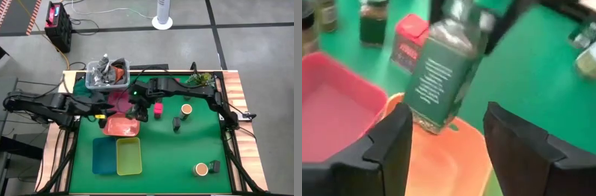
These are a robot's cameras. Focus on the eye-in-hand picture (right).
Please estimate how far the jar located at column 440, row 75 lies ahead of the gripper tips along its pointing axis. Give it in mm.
Around 73 mm to go.
